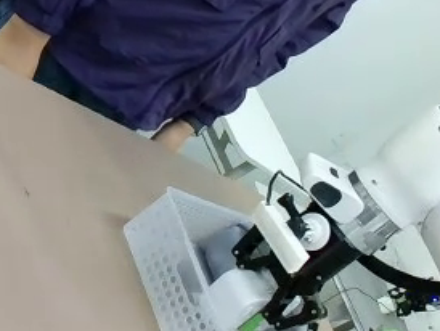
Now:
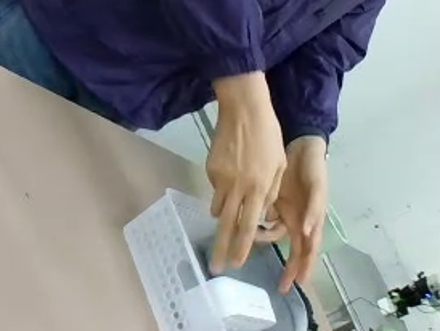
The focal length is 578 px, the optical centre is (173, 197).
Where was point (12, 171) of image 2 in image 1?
[12, 169]
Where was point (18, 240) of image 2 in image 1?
[18, 239]
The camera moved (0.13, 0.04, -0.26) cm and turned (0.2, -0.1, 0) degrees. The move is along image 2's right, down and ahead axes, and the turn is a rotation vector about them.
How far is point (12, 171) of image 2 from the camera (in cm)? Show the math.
In image 1: (12, 169)
Lens distortion: too large to triangulate
Depth ~ 54.2 cm
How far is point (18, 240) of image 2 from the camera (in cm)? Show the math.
In image 1: (18, 239)
Lens distortion: small
Corrected for the turn = (18, 239) rotated by (-0.2, 0.1, 0) degrees = (19, 241)
Parallax in x = 19 - 18 = 1 px, too small to triangulate
Depth ~ 49.7 cm
